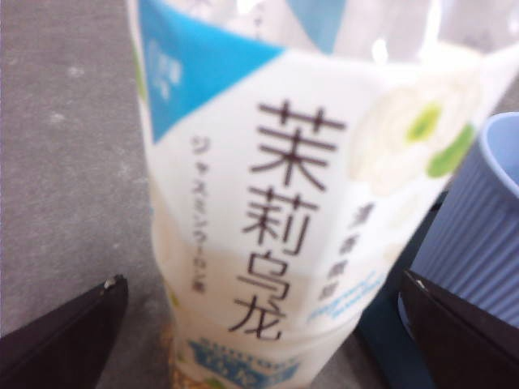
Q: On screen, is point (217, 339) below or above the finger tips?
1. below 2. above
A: 1
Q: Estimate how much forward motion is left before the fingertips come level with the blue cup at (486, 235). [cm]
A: 2.0cm
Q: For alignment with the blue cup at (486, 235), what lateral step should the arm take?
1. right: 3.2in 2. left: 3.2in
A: 1
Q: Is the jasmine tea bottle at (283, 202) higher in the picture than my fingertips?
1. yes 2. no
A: 1
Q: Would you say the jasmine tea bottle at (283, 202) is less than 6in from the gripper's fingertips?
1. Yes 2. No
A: 1
